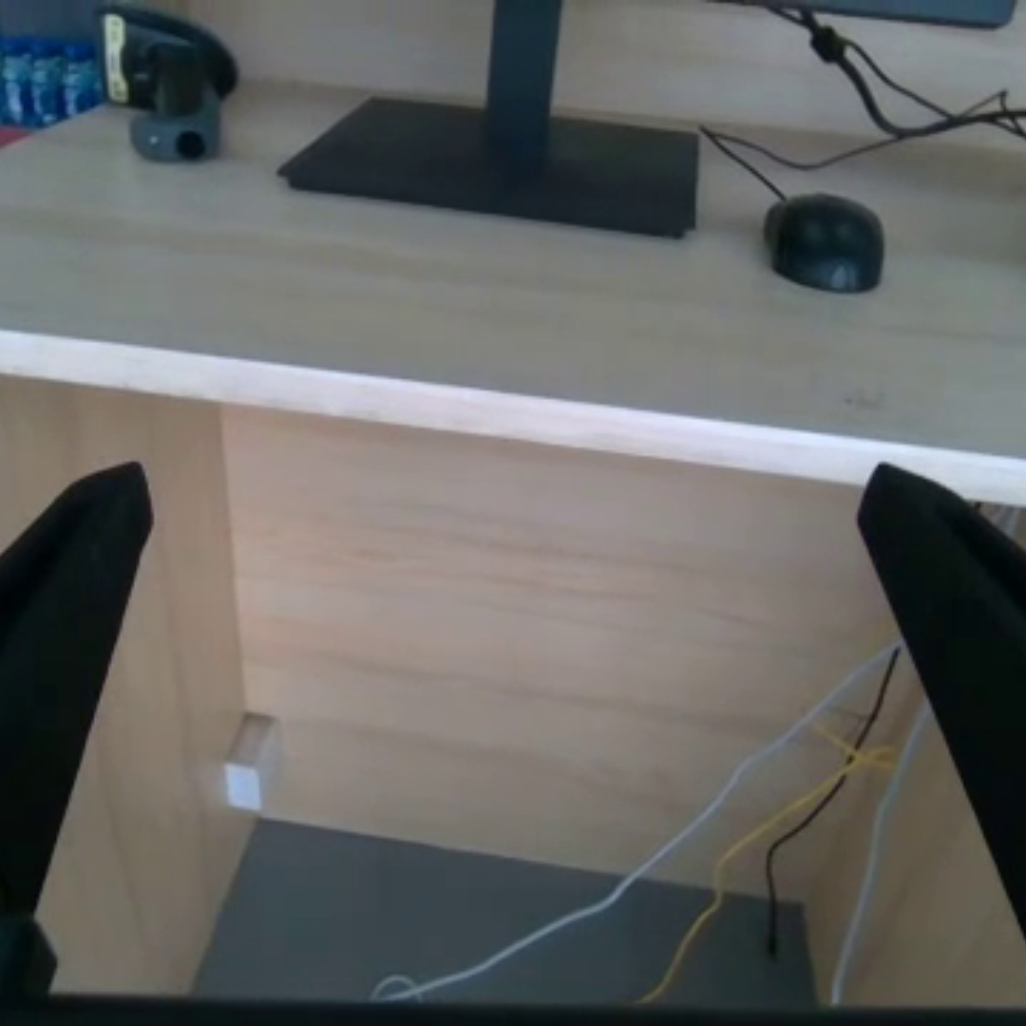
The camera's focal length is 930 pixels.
- Write the position of the mouse relative to the camera as x, y, z, in centimetres, using the axes x forward, y left, z up.
= (43.0, -17.7, 14.0)
